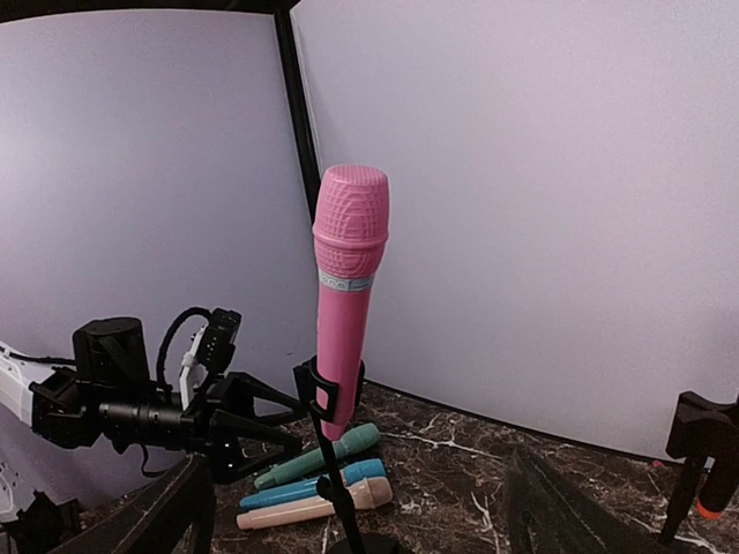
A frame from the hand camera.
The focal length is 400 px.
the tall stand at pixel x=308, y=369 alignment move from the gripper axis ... left 0.040 meters and down 0.109 meters
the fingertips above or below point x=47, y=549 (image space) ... above
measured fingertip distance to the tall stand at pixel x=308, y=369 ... 0.216 meters
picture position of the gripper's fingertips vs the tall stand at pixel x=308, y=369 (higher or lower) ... lower
